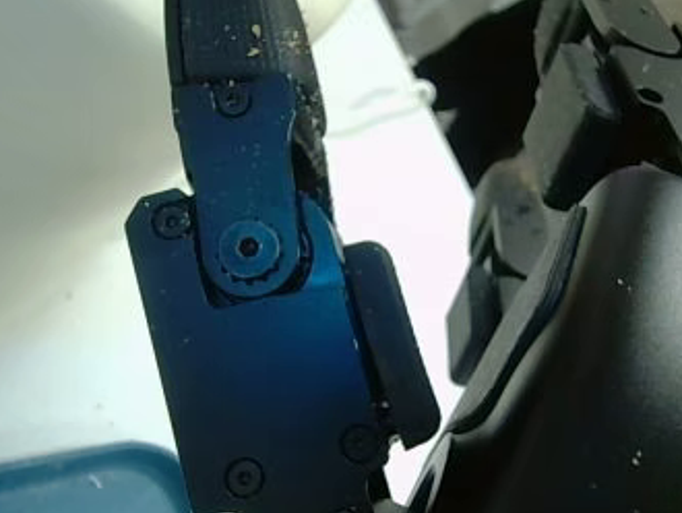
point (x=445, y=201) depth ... 521 millimeters
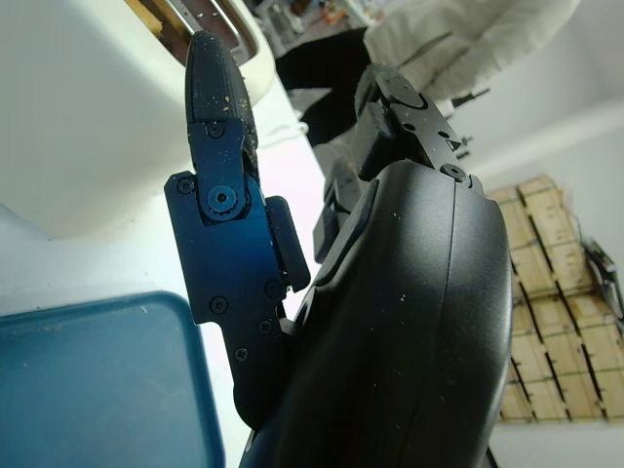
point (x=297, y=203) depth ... 455 millimeters
